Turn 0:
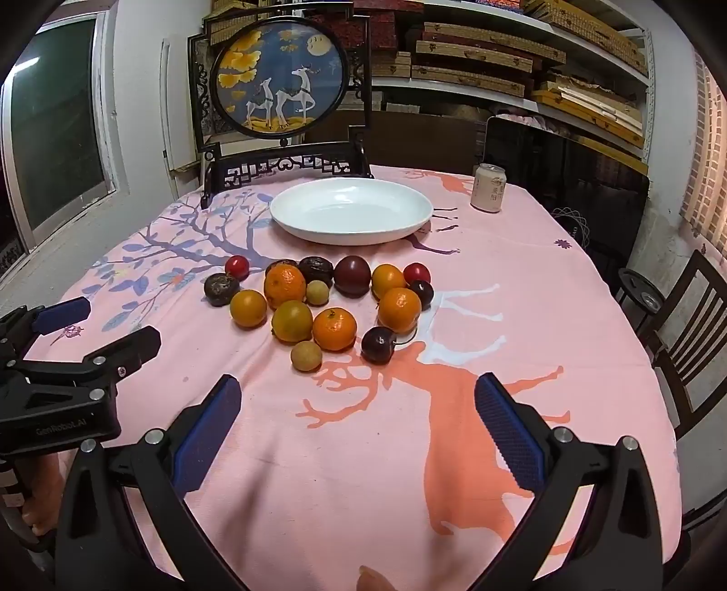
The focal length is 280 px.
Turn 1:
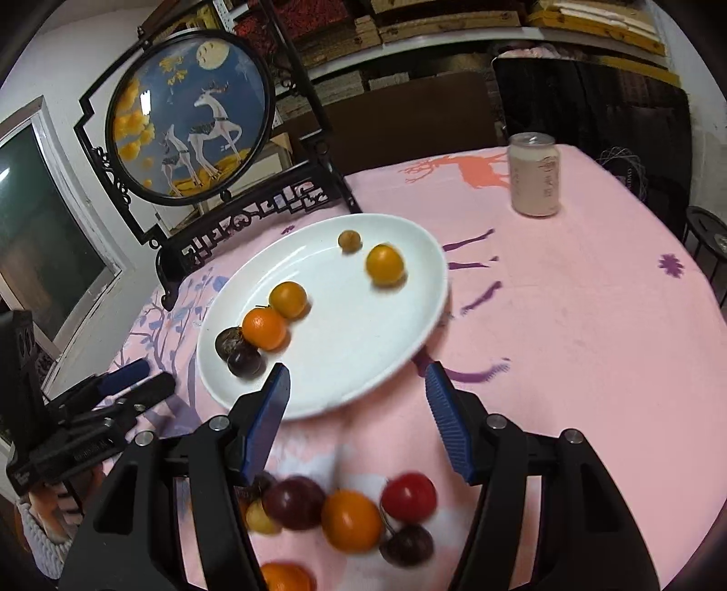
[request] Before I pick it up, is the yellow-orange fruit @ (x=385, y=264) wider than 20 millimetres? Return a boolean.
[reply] True
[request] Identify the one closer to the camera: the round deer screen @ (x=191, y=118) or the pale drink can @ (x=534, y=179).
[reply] pale drink can
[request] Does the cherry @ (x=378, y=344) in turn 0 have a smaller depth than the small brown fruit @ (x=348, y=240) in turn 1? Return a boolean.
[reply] True
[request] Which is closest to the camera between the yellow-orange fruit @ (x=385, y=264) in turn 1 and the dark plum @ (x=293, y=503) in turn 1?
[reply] dark plum
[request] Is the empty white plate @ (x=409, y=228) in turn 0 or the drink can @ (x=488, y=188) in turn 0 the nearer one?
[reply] empty white plate
